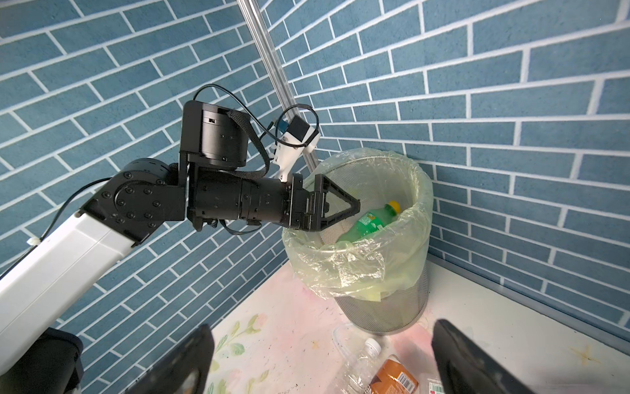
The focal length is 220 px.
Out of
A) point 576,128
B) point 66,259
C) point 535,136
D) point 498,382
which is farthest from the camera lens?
point 535,136

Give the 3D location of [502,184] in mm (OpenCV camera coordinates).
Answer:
(301, -35, 366)

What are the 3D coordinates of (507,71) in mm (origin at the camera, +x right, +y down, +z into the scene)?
(239, -162, 284)

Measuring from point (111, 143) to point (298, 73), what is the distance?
0.467 m

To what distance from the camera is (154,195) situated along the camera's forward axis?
0.723 ft

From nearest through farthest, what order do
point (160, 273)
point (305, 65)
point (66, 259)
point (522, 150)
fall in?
point (66, 259)
point (522, 150)
point (305, 65)
point (160, 273)

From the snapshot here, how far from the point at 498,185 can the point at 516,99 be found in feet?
0.433

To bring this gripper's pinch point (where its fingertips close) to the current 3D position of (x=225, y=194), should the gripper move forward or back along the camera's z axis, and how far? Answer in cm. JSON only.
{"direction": "forward", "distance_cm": 16.9}

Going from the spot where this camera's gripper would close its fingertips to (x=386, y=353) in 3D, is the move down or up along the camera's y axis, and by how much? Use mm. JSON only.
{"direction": "down", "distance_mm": 231}

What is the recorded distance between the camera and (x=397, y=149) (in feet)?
1.626

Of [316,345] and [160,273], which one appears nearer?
[316,345]

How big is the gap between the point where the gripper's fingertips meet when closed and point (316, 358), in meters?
0.486

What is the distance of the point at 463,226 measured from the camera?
18.83 inches

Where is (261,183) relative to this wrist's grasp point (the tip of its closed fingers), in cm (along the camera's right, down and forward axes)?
(-7.4, -7.8, 18.9)

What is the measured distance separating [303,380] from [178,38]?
773mm

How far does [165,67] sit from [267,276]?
0.643 meters

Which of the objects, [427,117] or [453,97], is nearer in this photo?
[453,97]

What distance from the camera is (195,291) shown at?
671 mm

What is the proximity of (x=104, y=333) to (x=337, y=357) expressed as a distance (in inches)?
23.11

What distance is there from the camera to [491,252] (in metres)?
0.460

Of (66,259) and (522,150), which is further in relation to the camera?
(522,150)

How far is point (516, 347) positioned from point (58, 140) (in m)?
0.938

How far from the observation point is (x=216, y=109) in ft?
0.766

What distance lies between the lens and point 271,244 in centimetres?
79.5

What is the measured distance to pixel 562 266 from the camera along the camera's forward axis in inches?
14.45

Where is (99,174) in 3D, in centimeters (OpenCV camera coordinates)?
(-48.7, -6.6, 48.8)

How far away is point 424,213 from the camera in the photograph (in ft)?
1.016
